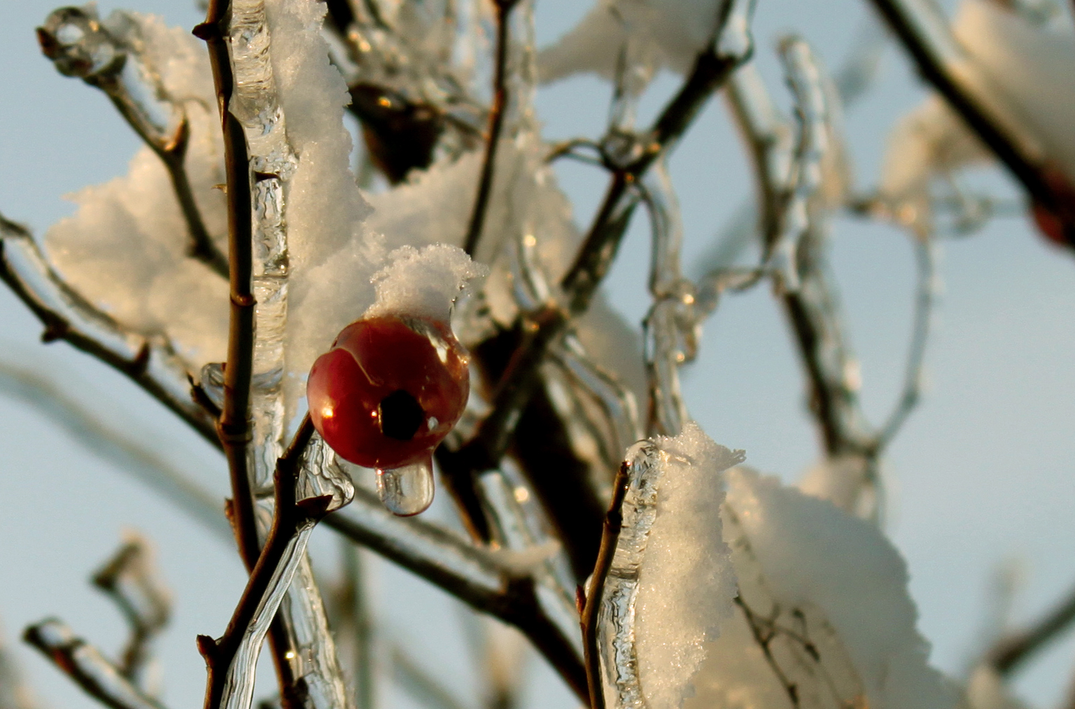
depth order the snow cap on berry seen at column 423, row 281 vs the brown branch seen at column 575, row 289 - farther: The brown branch
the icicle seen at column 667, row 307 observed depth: 11.6 cm
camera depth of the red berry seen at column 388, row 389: 7.8 cm
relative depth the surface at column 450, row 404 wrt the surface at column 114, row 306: -2.3 cm
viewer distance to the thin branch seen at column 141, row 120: 9.7 cm
